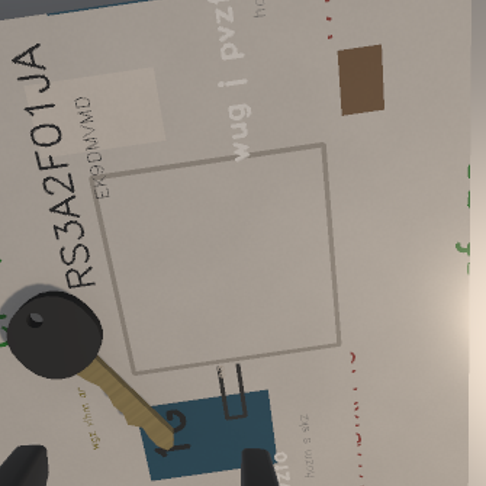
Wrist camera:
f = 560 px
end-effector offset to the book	right by 3mm, up by 9mm, forward by 68mm
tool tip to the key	71mm
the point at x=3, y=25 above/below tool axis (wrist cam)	up by 58mm
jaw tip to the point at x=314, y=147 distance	82mm
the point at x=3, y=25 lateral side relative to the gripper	left
